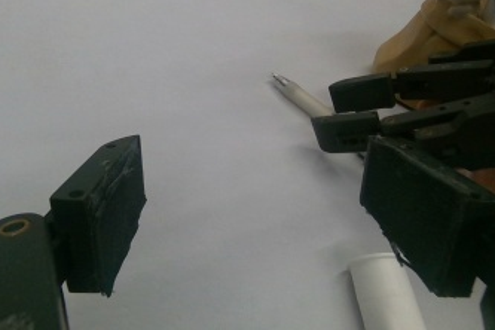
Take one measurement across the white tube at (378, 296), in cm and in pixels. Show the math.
True size ≈ 2.3 cm
Endpoints: (359, 302), (411, 288)
Size in pixels = sqrt((411 - 359)^2 + (302 - 288)^2) = 54 px
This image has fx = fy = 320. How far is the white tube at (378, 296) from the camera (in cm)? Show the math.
Depth = focal length * true size / size in pixels = 320 * 2.3 / 54 = 13.6 cm
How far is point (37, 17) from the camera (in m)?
0.235
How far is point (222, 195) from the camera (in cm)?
17.7
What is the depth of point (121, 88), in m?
0.210
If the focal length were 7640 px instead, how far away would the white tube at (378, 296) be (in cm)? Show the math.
Depth = focal length * true size / size in pixels = 7640 * 2.3 / 54 = 325.4 cm
